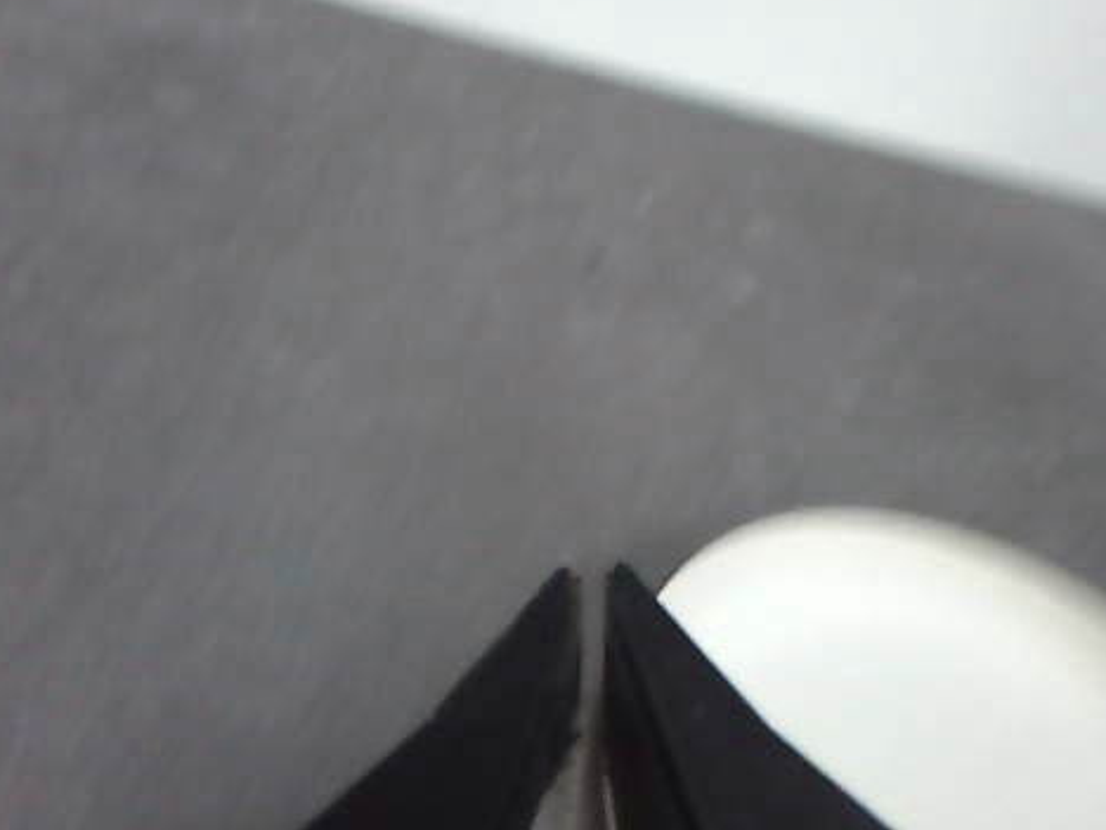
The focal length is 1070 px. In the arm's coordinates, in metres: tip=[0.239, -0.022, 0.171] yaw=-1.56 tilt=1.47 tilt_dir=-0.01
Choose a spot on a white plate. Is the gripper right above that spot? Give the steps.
White plate: at (993, 705)
Where the gripper would land: below the image
Error right in the image: about 0.165 m
Error up in the image: about 0.157 m
Image right, in the arm's axes = (cos(yaw), sin(yaw)) = (cos(-1.56), sin(-1.56)) = (0.011, -1.000)
Image up, in the arm's axes = (-sin(yaw), cos(yaw)) = (1.000, 0.011)
Move = error right * image right + error up * image up = 0.165 * (0.011, -1.000) + 0.157 * (1.000, 0.011) = (0.159, -0.163) m
Goal = tip + move = (0.239, -0.022) + (0.159, -0.163) = (0.398, -0.185) m
Length of the move = sqrt(0.159^2 + (-0.163)^2) = 0.228 m
Lined up (within 0.02 m)? 0.228 >= 0.02, so no
